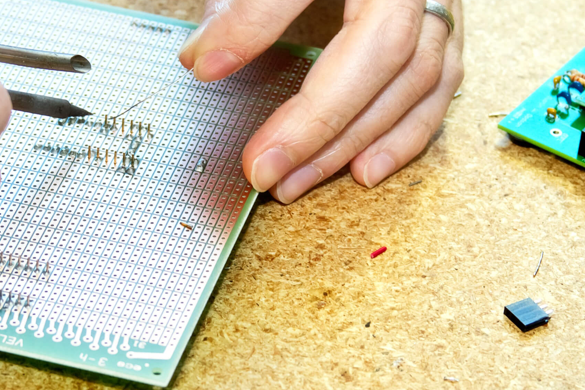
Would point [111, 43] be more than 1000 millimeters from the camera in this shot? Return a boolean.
False
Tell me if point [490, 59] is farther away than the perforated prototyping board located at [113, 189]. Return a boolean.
True
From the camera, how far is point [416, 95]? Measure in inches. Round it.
Estimated at 17 inches.
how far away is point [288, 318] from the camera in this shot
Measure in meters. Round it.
About 0.38 meters from the camera.
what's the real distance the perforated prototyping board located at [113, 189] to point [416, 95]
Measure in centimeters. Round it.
I get 12 centimeters.
